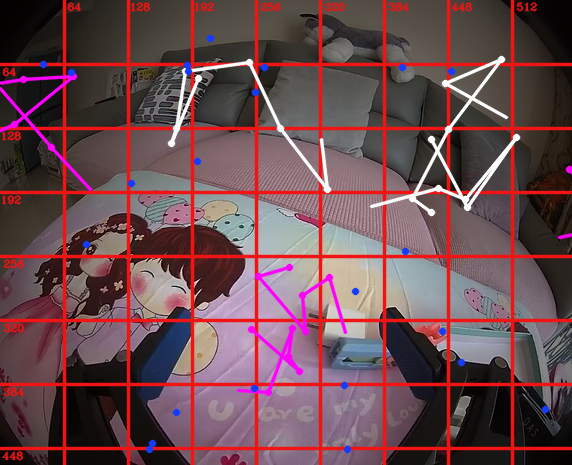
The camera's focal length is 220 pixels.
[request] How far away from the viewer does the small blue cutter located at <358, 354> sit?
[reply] It's roughly 0.168 m from the lens.
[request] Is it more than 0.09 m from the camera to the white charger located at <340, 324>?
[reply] Yes.
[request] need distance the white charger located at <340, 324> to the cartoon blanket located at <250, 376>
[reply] My estimate is 0.096 m.
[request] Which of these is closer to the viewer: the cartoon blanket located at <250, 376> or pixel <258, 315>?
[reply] Going with the cartoon blanket located at <250, 376>.
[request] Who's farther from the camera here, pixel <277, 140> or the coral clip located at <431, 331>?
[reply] Farther: pixel <277, 140>
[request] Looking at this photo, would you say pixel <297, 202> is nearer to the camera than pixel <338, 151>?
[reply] Yes.
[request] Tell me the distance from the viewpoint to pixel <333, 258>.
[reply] Approximately 0.292 m.
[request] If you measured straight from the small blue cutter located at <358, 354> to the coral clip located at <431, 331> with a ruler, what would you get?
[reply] About 0.087 m apart.
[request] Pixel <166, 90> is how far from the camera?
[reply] I'd estimate 0.705 m.
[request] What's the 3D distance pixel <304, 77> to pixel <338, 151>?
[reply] ~0.336 m
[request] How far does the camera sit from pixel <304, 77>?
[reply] Estimated at 0.648 m.
